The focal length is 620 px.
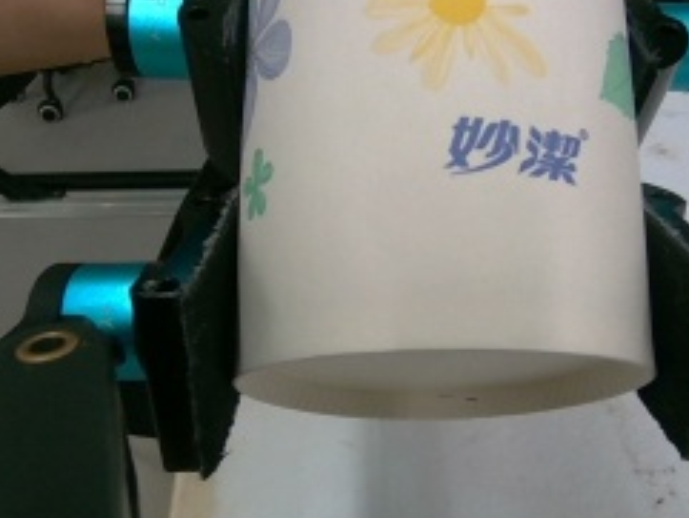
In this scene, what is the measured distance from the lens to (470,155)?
2.83 inches

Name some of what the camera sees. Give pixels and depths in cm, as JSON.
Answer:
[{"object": "daisy", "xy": [458, 1], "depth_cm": 7.4}]

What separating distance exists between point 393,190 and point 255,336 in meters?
0.03

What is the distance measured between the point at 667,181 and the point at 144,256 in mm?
1296

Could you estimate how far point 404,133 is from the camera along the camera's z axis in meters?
0.07

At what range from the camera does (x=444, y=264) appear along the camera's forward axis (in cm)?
7.0

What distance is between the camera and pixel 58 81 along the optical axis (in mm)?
2242

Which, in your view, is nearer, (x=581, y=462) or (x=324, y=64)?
(x=324, y=64)

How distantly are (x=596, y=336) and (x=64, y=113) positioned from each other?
2238mm

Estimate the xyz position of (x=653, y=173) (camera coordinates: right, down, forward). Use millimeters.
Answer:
(175, -49, 342)

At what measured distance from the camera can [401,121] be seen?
2.87 inches

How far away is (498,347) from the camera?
0.07 m

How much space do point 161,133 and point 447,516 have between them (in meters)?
1.87

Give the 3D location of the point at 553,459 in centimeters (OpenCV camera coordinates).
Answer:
(7.2, 6.8, 20.9)

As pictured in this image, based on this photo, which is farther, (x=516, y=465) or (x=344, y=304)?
(x=516, y=465)

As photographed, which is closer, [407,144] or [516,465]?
[407,144]

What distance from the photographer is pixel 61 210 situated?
1626 millimetres

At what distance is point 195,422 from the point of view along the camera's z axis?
78mm
